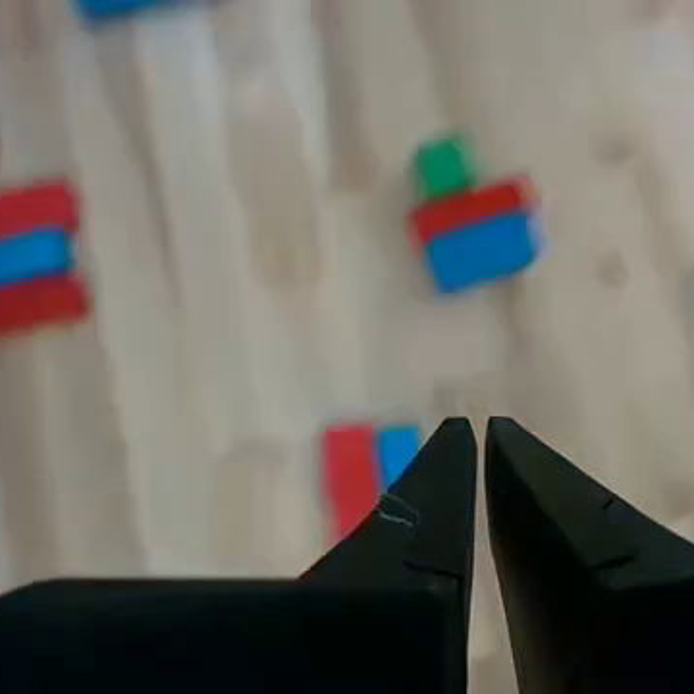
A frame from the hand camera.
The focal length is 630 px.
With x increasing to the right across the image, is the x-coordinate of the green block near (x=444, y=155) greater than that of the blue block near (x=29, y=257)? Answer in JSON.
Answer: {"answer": "yes"}
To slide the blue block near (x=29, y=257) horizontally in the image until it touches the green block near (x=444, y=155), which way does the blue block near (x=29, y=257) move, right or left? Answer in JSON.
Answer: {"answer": "right"}
